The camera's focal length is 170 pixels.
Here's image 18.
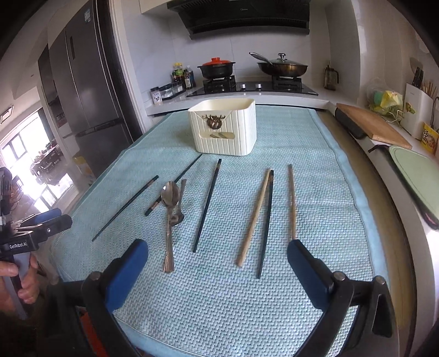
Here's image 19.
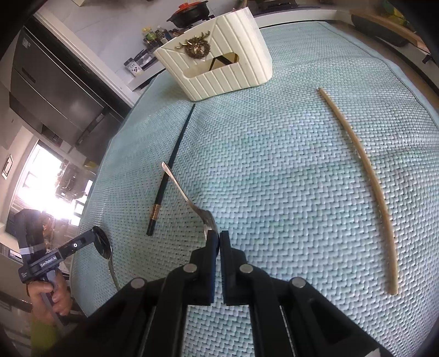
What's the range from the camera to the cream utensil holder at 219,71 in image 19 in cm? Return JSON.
{"answer_cm": 20.6}
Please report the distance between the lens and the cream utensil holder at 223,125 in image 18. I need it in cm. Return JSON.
{"answer_cm": 38.6}
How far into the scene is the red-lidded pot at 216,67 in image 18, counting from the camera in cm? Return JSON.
{"answer_cm": 83.8}
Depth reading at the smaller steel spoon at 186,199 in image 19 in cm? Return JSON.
{"answer_cm": 17.5}
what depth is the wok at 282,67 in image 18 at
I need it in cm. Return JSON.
{"answer_cm": 69.7}
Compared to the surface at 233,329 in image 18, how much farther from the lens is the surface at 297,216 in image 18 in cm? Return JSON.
{"answer_cm": 11.2}
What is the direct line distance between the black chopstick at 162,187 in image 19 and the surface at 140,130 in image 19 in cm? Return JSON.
{"answer_cm": 21.7}
